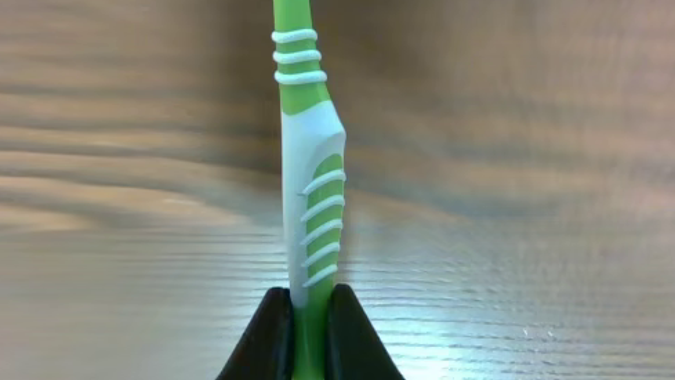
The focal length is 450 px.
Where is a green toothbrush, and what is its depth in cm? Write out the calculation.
Location: (314, 134)
Edges: (284, 150), (343, 147)
Apparent span = sqrt((343 - 284)**2 + (150 - 147)**2) = 59 px
True span ~ 1.1 cm
Depth = focal length * true span / apparent span = 450 * 1.1 / 59 = 8.4 cm
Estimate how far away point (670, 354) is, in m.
0.155
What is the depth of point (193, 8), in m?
0.162
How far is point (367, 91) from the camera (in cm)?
15.8
